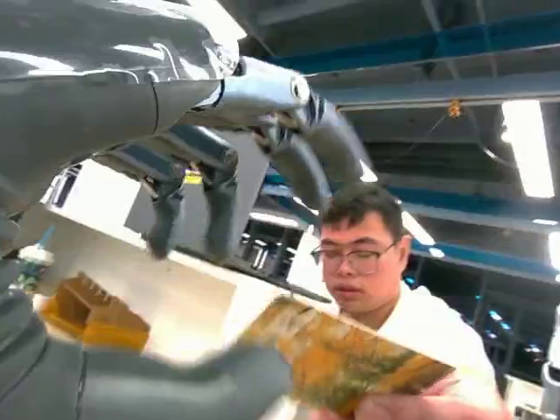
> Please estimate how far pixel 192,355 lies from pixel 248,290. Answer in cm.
34.4 cm
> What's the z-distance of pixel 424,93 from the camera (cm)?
232.7 cm
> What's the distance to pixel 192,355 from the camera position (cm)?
74.6 cm
